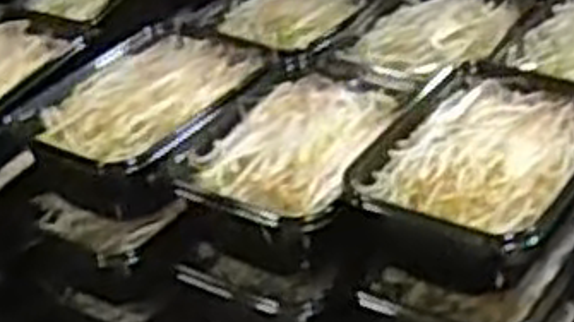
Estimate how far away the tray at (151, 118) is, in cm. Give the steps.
Opposite edges: (208, 34), (81, 205)
Real size ~ 15.4 cm
Size in the image = sqrt((208 - 81)**2 + (205 - 34)**2) = 213 px
Focal length ~ 1210 px
Depth = focal length * real size / size in the image = 1210 * 15.4 / 213 = 87.5 cm
